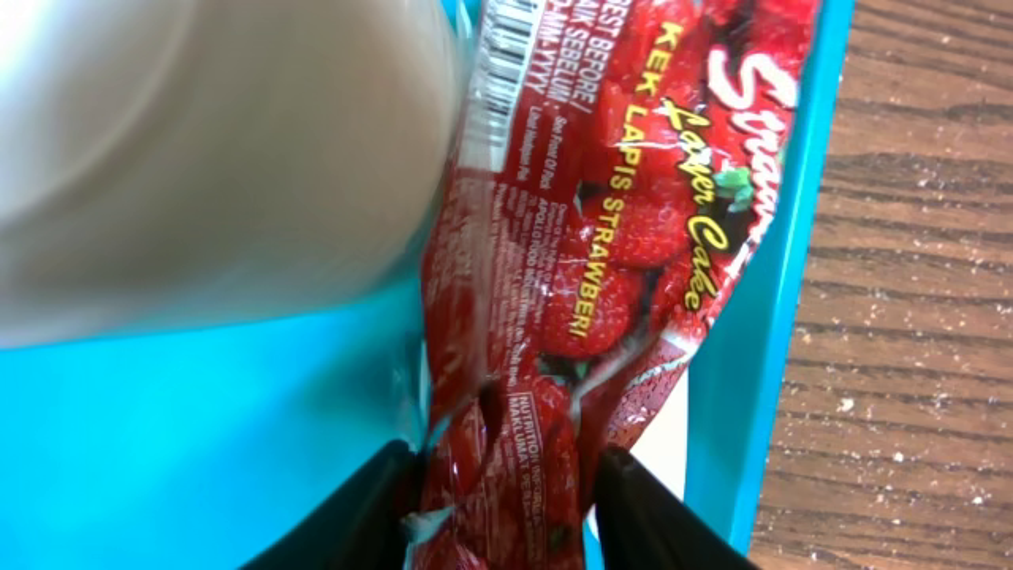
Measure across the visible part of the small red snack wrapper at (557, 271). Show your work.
Actual span: about 5.1 cm
Opposite edges: (429, 244), (721, 306)
Span in the image = sqrt((721 - 429)^2 + (306 - 244)^2) = 299 px
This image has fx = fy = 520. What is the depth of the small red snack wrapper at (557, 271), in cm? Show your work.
Distance from the camera = focal length * actual span / span in the image = 520 * 5.1 / 299 = 8.9 cm
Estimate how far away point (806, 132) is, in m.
0.10
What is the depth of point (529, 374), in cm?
8.5
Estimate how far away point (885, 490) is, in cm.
13.3
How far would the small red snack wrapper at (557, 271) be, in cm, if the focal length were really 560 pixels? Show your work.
Distance from the camera = focal length * actual span / span in the image = 560 * 5.1 / 299 = 9.6 cm
